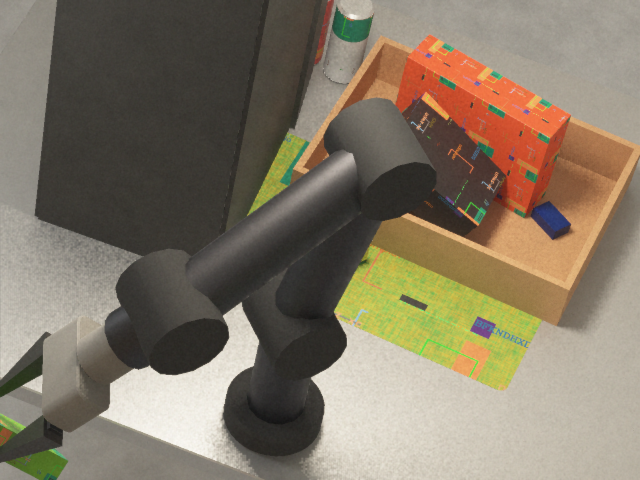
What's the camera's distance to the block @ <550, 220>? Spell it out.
three hundred forty-three centimetres
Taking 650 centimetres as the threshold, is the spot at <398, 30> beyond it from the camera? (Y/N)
N
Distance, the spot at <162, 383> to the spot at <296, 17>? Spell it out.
forty-nine centimetres
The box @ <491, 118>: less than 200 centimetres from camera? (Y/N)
N
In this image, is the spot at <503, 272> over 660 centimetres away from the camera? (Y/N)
N
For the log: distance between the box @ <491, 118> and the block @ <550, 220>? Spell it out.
seventeen centimetres
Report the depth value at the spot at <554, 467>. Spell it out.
three hundred nineteen centimetres
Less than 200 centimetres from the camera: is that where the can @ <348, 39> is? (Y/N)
N
